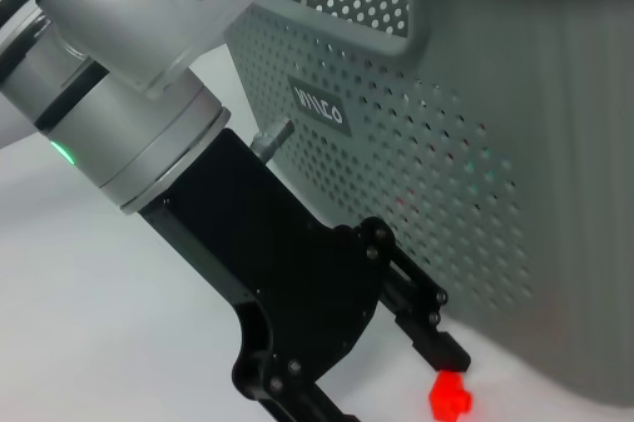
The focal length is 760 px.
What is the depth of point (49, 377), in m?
0.43
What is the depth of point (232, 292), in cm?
25.7
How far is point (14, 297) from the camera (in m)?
0.51
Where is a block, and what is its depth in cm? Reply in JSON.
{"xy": [447, 398], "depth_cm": 31.9}
